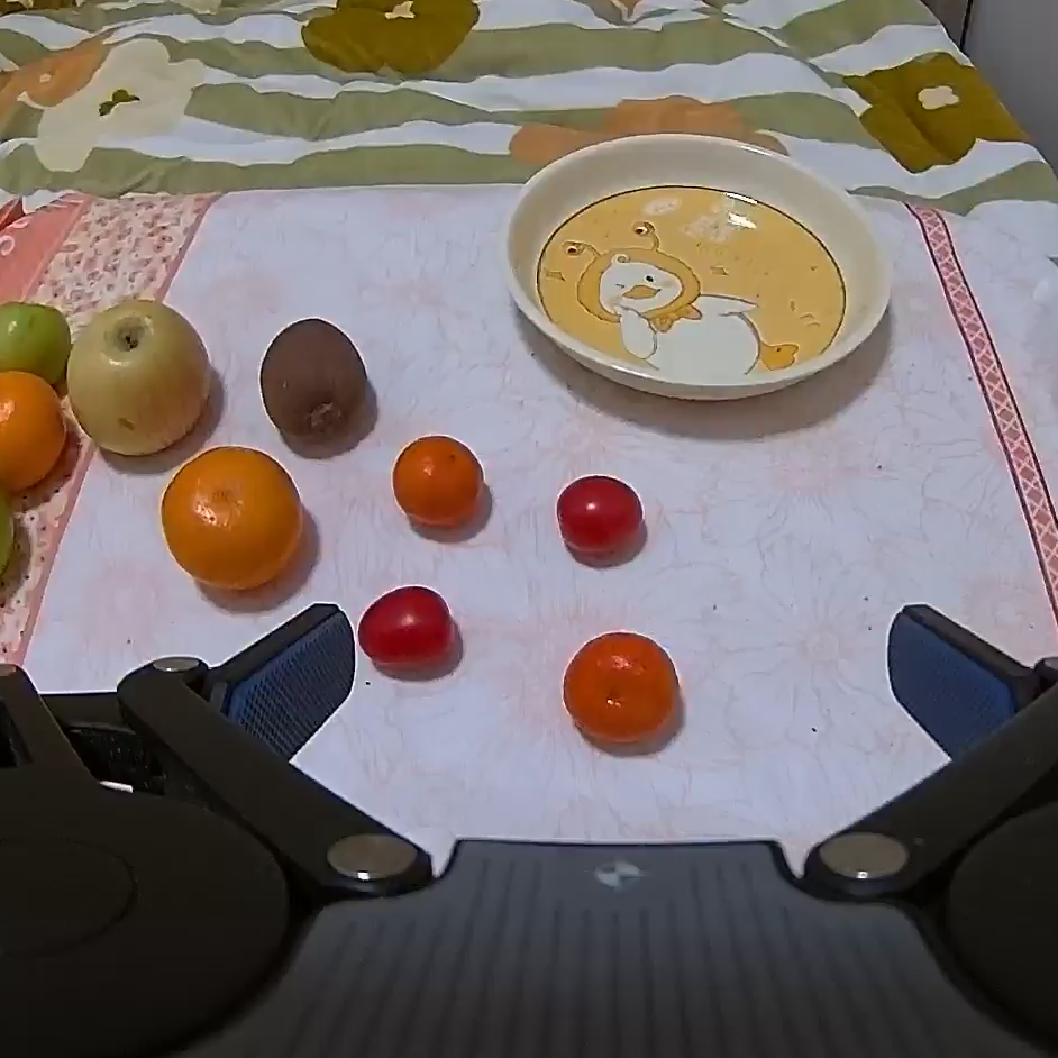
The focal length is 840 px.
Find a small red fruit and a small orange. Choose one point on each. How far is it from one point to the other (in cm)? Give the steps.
Small red fruit: at (406, 627), depth: about 29.2 cm
Small orange: at (619, 689), depth: about 27.3 cm
Gap in the image plane: about 7.9 cm
Depth gap = 29.2 - 27.3 = 1.9 cm
Distance = sqrt(gap in the image plane^2 + depth gap^2) = sqrt(7.9^2 + 1.9^2) = 8.1 cm
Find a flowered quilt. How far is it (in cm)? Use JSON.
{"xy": [400, 49], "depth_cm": 95.1}
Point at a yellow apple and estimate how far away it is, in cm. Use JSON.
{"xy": [136, 377], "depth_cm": 32.8}
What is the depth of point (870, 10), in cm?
99.6
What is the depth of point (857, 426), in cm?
38.6
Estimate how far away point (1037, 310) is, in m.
0.431
